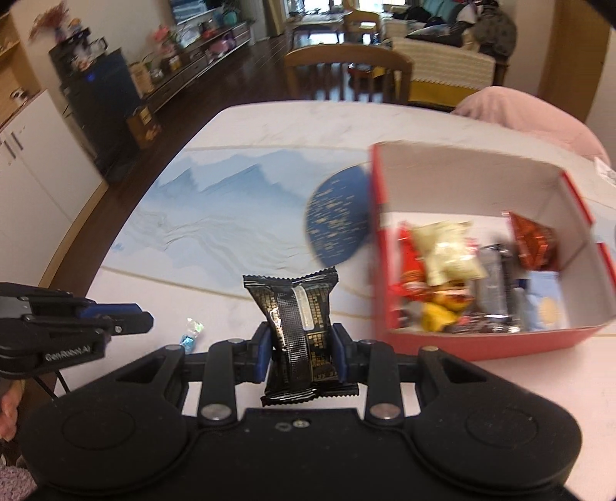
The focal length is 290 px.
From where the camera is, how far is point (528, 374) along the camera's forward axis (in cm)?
23.1

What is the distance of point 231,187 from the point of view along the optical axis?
43.9cm

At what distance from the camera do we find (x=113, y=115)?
1639 mm

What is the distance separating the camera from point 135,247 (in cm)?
39.7

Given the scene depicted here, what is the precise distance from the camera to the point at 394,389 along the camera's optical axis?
0.216 ft

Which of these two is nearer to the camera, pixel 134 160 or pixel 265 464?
pixel 265 464

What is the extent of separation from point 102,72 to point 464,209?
93.77 inches

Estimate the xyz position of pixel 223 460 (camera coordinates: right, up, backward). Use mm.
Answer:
(-15, -37, -42)

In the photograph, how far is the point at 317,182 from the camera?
0.42m

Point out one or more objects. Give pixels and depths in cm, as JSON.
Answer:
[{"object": "red box", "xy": [481, 343], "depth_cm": 18.4}, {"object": "table", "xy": [270, 123], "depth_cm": 53.7}]

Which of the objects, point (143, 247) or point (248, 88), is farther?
point (248, 88)

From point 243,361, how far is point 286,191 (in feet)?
1.16

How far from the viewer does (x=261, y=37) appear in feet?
11.50

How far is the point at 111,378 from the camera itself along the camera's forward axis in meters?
0.06

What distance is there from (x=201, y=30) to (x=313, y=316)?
4088mm

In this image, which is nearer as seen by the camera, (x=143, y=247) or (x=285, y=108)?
(x=143, y=247)

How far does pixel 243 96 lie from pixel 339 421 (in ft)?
9.10

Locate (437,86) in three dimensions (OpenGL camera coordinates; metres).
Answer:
(0.897, 1.168, -1.502)
